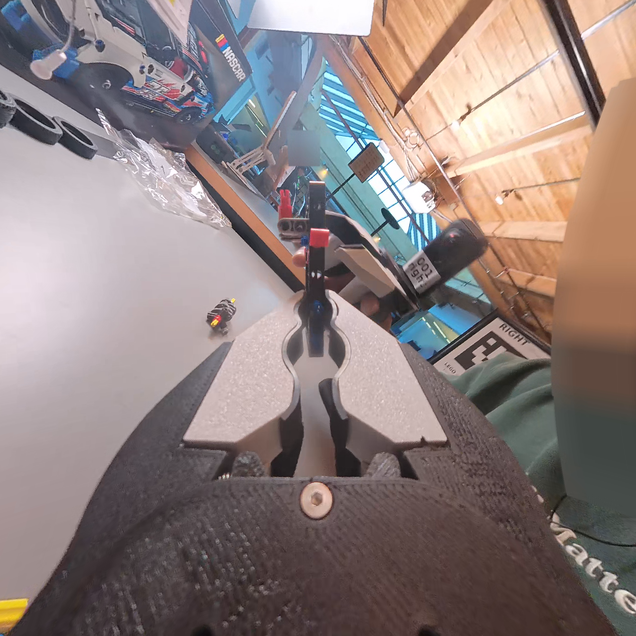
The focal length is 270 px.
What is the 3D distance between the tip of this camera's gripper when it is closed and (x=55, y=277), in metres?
0.173

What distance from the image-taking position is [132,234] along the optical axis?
282 millimetres

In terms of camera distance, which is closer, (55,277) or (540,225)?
(55,277)

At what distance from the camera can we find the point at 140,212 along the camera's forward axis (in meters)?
0.330

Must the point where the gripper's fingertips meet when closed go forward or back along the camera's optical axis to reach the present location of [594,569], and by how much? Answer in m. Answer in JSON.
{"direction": "forward", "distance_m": 0.046}

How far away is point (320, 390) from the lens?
15.63 inches

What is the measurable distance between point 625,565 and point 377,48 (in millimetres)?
5724

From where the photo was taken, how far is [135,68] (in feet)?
1.290

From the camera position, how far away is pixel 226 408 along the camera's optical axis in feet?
0.236

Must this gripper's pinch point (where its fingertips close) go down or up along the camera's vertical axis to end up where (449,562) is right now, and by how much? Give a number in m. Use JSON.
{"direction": "down", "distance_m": 0.054}

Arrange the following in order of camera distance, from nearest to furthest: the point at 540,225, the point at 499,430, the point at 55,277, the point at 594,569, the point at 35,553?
1. the point at 35,553
2. the point at 55,277
3. the point at 594,569
4. the point at 499,430
5. the point at 540,225

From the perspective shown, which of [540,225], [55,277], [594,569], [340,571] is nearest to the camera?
[340,571]

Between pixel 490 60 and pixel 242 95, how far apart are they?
400.3cm

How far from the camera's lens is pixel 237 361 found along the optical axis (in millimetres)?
87

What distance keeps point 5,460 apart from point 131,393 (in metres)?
0.060

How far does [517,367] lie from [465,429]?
15.96 inches

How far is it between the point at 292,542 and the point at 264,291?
1.620 ft

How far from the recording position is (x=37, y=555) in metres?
0.093

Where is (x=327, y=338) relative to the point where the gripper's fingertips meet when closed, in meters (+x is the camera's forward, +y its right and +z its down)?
(0.301, 0.017, 0.050)

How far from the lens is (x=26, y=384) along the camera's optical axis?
4.84 inches

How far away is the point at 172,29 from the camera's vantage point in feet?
0.822

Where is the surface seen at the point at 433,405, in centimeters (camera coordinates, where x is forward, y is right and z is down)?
(7.3, 3.2, 2.4)

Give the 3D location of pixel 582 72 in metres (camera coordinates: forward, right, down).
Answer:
(1.899, 1.882, -1.745)

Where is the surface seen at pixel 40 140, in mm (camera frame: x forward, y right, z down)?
(265, -275, -176)

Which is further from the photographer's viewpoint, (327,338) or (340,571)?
(327,338)

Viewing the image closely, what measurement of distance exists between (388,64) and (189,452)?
5.689m

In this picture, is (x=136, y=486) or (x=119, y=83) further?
(x=119, y=83)
